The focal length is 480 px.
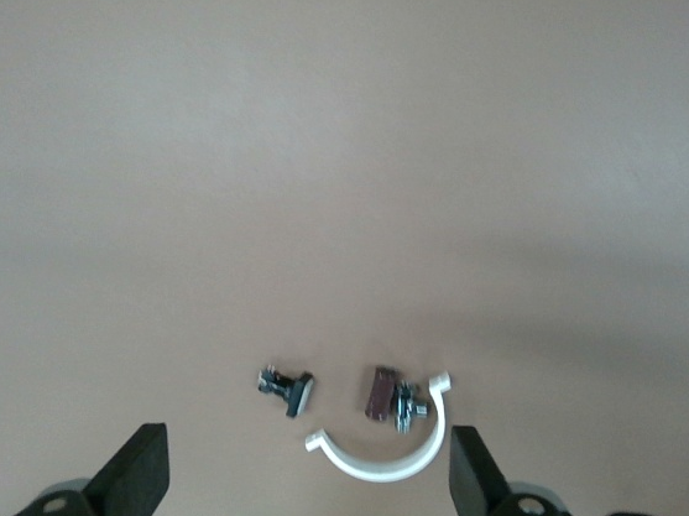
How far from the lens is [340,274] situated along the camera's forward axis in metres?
0.573

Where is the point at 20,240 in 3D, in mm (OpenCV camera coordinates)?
(-416, -22, 606)

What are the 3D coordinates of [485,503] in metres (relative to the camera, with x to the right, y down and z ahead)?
(0.034, 0.058, 0.112)

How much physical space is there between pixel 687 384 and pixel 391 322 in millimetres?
351

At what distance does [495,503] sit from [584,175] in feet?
1.632

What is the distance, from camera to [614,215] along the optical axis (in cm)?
53.3

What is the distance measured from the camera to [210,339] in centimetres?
60.4

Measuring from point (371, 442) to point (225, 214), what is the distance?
0.339m

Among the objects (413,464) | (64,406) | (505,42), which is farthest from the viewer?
(64,406)

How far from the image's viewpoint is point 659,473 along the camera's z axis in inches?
22.67

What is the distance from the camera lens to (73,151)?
0.580 m

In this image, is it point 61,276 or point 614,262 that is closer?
point 614,262

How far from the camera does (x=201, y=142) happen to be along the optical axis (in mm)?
564

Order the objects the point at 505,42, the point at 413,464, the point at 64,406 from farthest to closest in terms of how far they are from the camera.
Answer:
the point at 64,406 → the point at 413,464 → the point at 505,42

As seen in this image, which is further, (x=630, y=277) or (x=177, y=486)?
(x=177, y=486)

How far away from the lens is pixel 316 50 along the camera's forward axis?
53.4 cm

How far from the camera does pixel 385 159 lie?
54.6cm

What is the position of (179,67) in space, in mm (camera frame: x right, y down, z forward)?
(-189, -219, 552)

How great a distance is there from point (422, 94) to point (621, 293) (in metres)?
0.319

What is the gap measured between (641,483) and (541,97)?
0.479m

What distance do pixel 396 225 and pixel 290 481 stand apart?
1.203ft

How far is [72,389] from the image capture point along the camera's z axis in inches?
25.00

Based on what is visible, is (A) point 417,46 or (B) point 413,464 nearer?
(A) point 417,46
